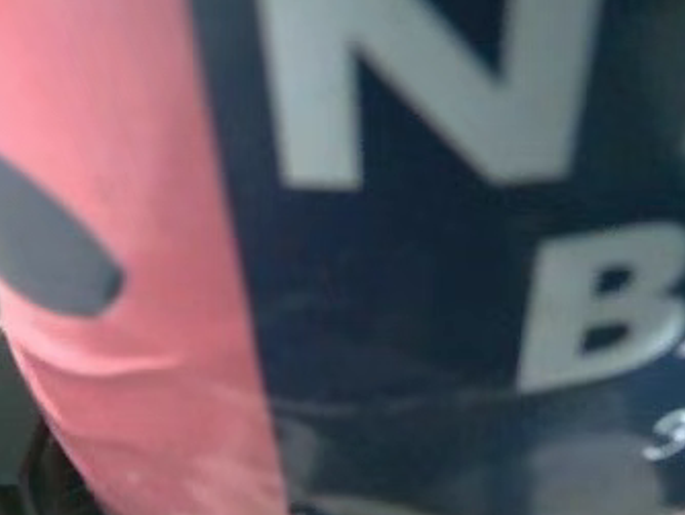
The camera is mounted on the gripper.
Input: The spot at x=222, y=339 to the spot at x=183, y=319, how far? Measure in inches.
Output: 0.1 in
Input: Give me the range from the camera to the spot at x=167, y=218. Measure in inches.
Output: 1.9 in
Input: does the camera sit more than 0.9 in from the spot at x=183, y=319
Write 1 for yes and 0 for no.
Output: 1
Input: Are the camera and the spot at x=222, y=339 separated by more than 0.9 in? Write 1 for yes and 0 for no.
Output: 1
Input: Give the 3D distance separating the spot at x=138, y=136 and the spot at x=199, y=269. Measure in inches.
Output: 0.4 in
